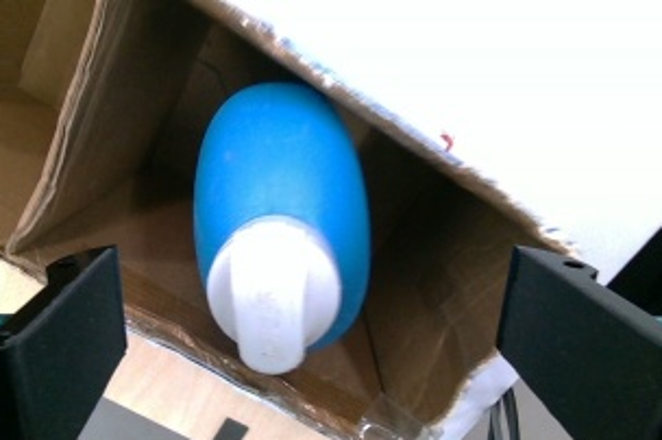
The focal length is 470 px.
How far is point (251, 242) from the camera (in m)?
0.110
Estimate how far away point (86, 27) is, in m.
0.285
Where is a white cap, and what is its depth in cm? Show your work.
Position in the image: (271, 299)
Edges: (235, 230), (310, 340)
Size in pixels = sqrt((310 - 235)**2 + (340 - 230)**2) = 133 px
Actual size ~ 3.2 cm
Distance = focal length * actual size / size in pixels = 470 * 3.2 / 133 = 11.3 cm
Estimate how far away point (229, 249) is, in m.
0.112
